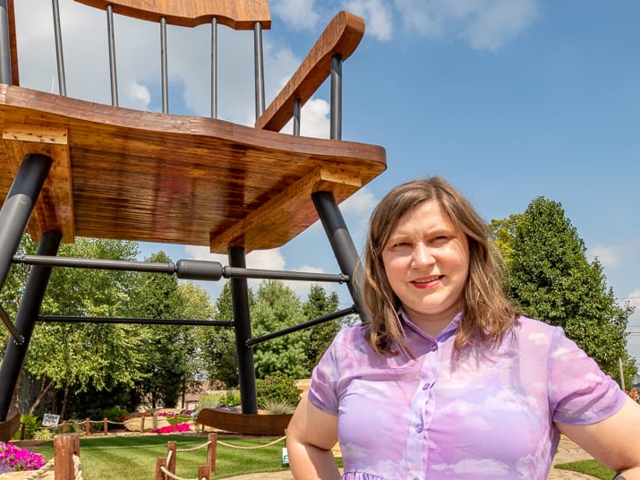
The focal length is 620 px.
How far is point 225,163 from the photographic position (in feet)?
23.5

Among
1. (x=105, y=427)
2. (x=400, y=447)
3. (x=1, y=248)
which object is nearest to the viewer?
(x=400, y=447)

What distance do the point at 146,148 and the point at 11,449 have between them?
4276 millimetres

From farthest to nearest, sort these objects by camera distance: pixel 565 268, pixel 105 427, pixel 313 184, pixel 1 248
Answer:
pixel 565 268, pixel 105 427, pixel 313 184, pixel 1 248

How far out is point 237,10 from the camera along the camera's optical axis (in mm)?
8175

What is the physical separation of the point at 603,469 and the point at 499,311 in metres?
8.90

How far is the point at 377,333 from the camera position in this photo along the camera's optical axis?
5.55 feet

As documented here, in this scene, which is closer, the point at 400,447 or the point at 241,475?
the point at 400,447

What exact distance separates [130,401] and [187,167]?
29.8m

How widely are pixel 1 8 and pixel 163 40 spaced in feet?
6.13

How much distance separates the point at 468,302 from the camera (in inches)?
63.8

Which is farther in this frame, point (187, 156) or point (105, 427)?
point (105, 427)

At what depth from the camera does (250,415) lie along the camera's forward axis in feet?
34.0

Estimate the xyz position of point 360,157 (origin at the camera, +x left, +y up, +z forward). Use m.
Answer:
(-0.46, 0.94, 7.18)

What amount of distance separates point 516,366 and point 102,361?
26.8m

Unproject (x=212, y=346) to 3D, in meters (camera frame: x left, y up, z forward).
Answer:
(6.62, -6.57, 38.04)

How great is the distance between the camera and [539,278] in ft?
91.2

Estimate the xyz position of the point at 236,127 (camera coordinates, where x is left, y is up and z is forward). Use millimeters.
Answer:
(887, 1187, 6690)

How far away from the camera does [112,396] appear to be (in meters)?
31.4

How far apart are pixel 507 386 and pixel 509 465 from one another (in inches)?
7.0

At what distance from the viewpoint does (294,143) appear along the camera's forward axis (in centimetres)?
696

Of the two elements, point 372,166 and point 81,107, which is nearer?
point 81,107

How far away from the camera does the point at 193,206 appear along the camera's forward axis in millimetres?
8672
